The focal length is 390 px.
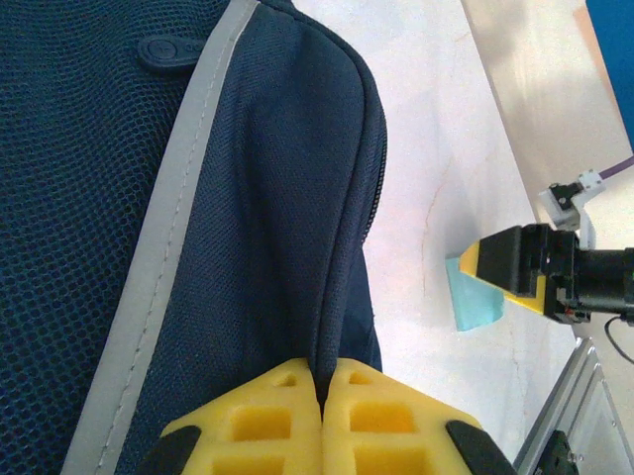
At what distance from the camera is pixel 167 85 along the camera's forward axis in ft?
0.35

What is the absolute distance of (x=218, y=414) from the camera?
0.220 feet

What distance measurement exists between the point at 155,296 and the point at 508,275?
0.32m

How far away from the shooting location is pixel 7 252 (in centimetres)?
8.4

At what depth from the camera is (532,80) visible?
57.5 centimetres

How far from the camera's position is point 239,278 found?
0.10 metres

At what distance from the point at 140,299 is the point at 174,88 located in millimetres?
60

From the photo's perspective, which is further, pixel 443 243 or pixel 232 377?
pixel 443 243

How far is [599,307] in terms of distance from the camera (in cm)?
32.8

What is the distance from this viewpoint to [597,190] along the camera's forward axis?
1.199 feet

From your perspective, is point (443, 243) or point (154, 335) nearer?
point (154, 335)

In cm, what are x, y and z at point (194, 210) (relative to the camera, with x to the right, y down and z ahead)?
(-2.8, -0.6, 8.9)

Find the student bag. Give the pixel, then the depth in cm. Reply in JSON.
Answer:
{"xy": [248, 198], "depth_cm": 10.0}

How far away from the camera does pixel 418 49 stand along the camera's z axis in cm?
46.0

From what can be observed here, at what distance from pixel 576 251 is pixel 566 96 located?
12.97 inches

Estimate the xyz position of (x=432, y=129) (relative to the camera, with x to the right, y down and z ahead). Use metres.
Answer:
(0.132, -0.124, 0.447)
